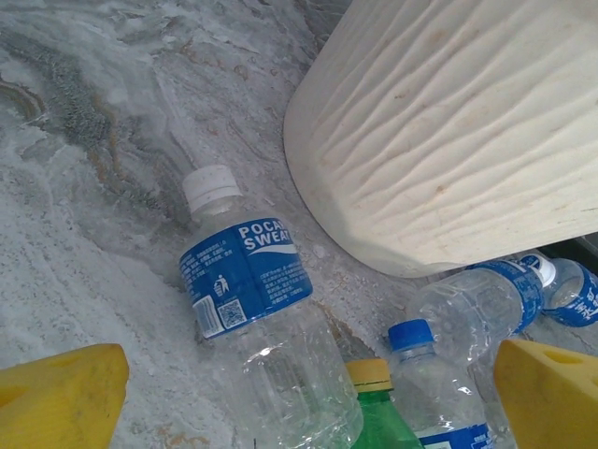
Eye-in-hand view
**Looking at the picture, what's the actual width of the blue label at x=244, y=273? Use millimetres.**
About 59 mm.

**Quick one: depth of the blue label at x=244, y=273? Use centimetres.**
About 17.6 cm.

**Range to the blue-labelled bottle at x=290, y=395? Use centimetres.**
About 16.9 cm.

